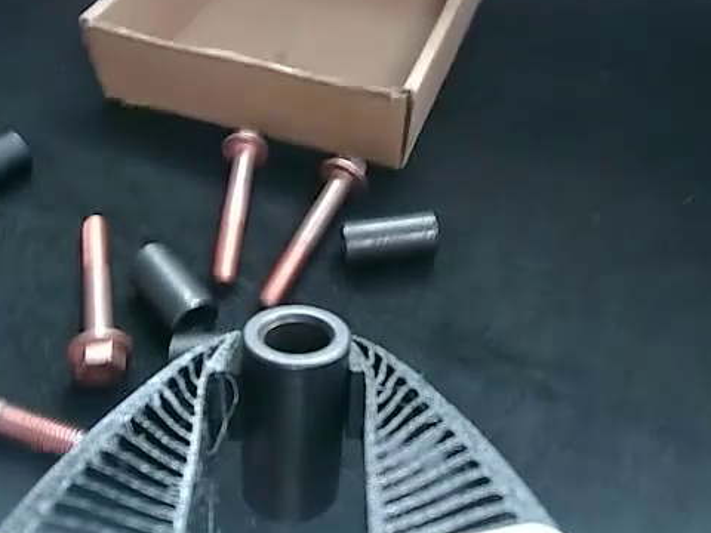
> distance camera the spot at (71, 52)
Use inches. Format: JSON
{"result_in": 14.1}
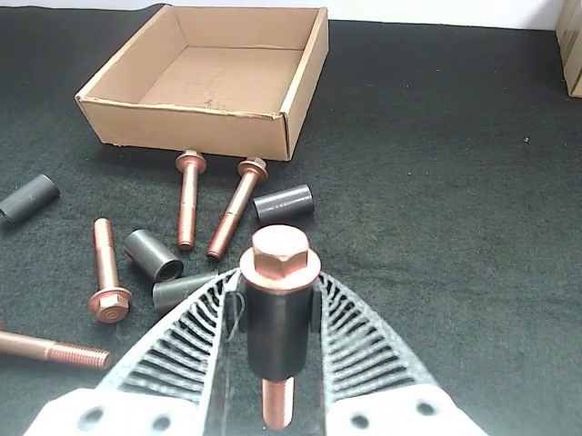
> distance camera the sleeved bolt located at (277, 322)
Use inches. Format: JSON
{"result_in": 4.6}
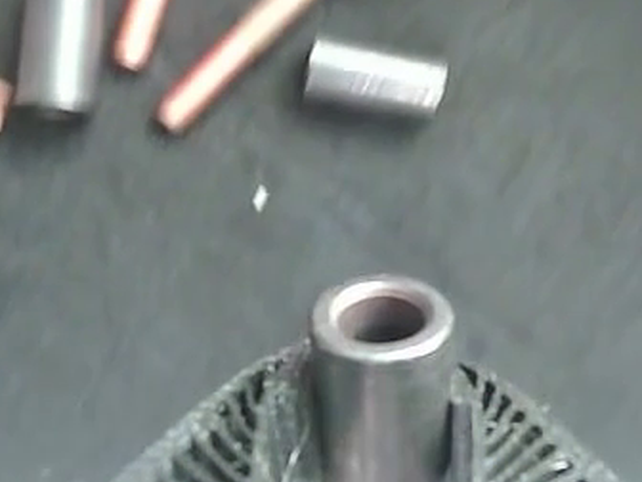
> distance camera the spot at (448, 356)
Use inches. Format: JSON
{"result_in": 4.5}
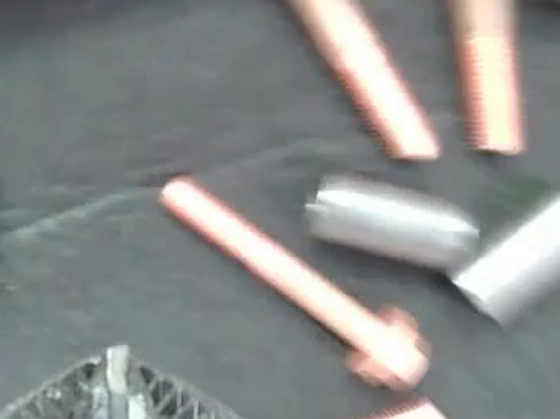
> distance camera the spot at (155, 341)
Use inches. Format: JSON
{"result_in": 7.1}
